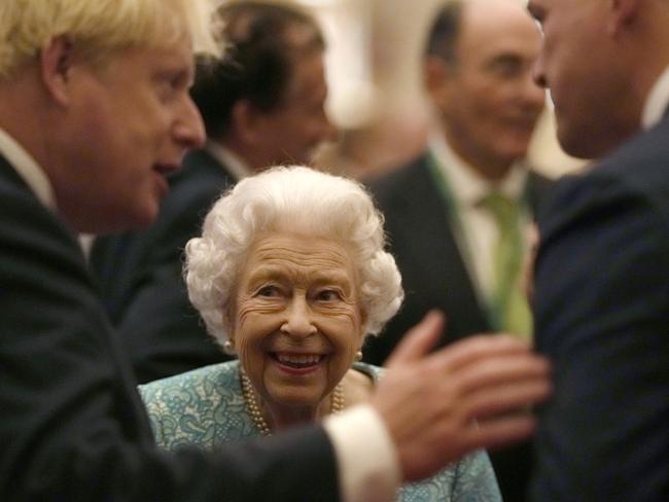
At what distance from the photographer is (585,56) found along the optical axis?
7.17ft

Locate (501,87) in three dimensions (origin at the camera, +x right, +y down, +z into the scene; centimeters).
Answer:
(59, -57, 499)

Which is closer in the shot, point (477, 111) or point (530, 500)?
point (530, 500)

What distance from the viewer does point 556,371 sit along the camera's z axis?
1888 mm

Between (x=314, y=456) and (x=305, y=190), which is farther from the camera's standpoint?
(x=305, y=190)

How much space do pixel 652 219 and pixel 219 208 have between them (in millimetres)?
1711

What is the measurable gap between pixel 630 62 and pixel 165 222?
6.43 ft

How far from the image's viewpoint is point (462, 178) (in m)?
4.75

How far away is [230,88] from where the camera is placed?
438 cm

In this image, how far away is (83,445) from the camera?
6.44ft

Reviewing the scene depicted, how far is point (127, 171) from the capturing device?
244 centimetres

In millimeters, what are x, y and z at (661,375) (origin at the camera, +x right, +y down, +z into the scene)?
(416, 159, 1802)

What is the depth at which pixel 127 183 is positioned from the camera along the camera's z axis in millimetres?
2451

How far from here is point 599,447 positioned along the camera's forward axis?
5.95 feet

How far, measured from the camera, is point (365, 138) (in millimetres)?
8977

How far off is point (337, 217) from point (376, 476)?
130 centimetres

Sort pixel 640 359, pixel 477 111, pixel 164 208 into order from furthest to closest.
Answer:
pixel 477 111 → pixel 164 208 → pixel 640 359

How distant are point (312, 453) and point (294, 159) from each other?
241 cm

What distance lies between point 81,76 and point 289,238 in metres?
1.00

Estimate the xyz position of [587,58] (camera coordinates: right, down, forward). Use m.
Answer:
(0.39, -0.30, 2.18)

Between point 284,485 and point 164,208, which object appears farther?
point 164,208

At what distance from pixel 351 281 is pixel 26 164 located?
1.20 metres

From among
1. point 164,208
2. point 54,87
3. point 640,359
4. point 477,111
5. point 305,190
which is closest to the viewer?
point 640,359
